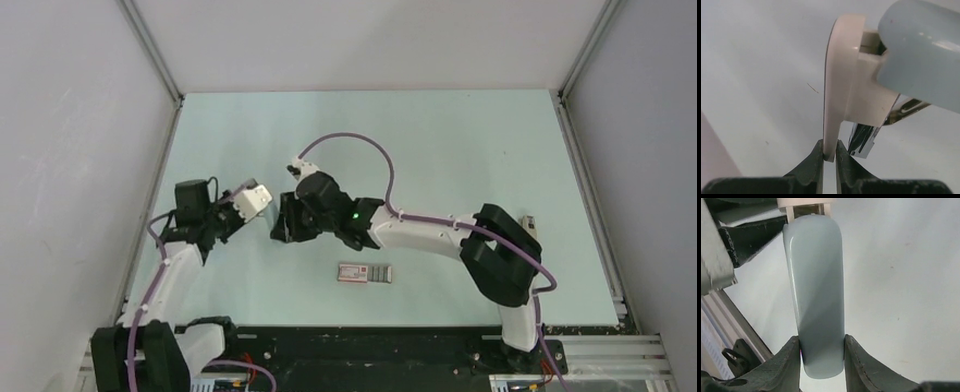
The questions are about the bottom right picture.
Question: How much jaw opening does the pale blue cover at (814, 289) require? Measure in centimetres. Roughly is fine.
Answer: 3 centimetres

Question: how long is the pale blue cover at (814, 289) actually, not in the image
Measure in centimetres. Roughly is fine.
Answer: 10 centimetres

